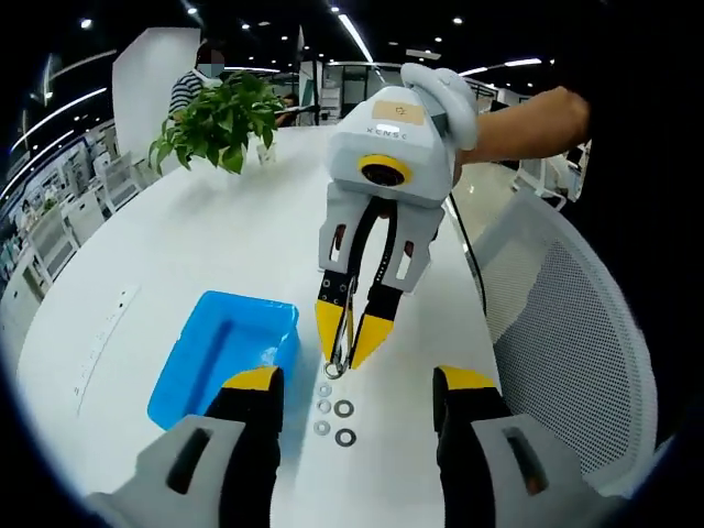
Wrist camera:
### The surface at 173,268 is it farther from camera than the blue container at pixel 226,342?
Yes

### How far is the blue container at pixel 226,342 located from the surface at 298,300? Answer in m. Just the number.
0.111

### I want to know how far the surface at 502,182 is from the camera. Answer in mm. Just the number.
3255

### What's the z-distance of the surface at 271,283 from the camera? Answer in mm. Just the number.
317

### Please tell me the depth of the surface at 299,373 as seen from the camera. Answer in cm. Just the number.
22.2

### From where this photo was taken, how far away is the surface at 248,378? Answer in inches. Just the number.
3.2

